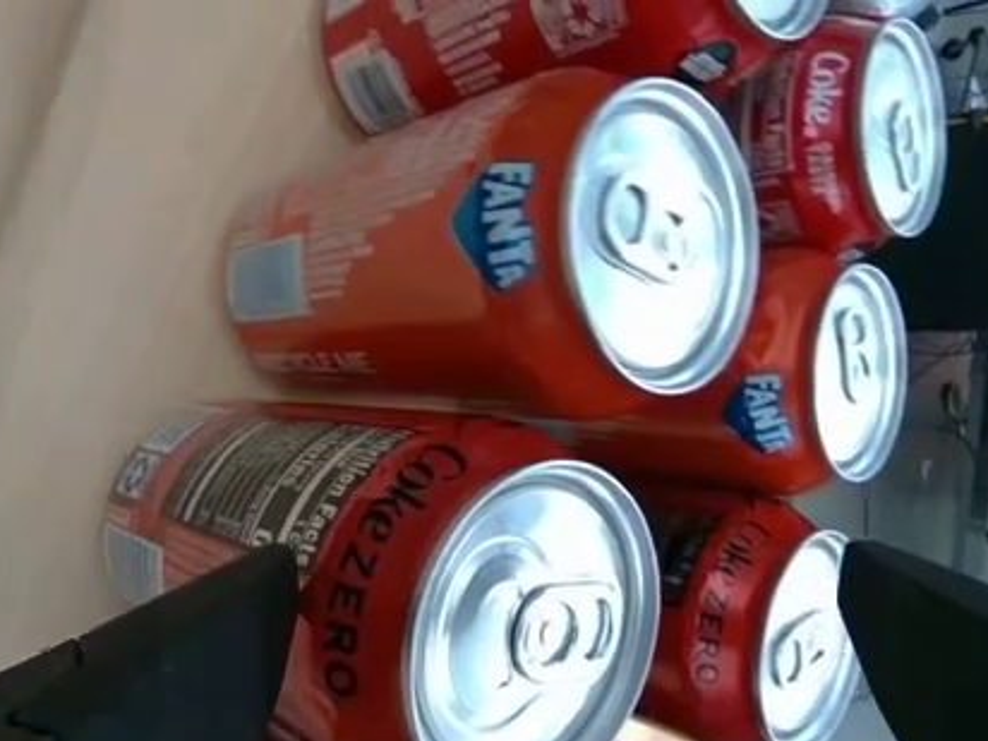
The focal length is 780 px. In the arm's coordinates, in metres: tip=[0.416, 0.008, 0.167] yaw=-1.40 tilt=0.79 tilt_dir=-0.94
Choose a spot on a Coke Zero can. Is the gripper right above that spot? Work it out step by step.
Coke Zero can: pixel (440, 610)
Where the gripper would land: (542, 561)
Error right in the picture ≈ -0.019 m
Error up in the picture ≈ -0.004 m
Picture right, in the arm's axes = (cos(yaw), sin(yaw)) = (cos(-1.40), sin(-1.40)) = (0.170, -0.985)
Picture up, in the arm's axes = (-sin(yaw), cos(yaw)) = (0.985, 0.170)
Move = error right · picture right + error up · picture up = -0.019 · (0.170, -0.985) + (-0.004) · (0.985, 0.170) = (-0.007, 0.018) m
New position = tip + move = (0.416, 0.008) + (-0.007, 0.018) = (0.409, 0.026) m
Length of the move = √((-0.007)² + 0.018²) = 0.019 m
Lined up (within 0.02 m)? 0.019 < 0.02, so yes
